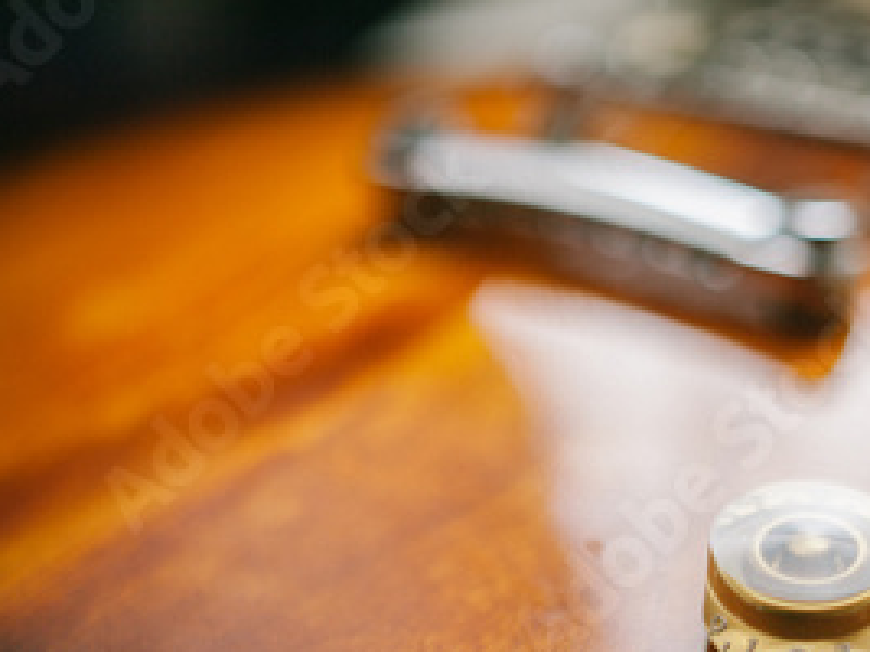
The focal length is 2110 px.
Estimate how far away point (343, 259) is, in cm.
38.5
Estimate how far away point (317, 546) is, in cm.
31.4
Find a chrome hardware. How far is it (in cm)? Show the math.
Position in the image: (643, 223)
Opposite edges: (382, 151), (852, 275)
Size in the image = sqrt((852 - 382)^2 + (275 - 151)^2) = 486 px
Physical size: about 8.6 cm
Depth = focal length * physical size / size in the image = 2110 * 8.6 / 486 = 37.3 cm
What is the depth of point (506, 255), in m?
0.384
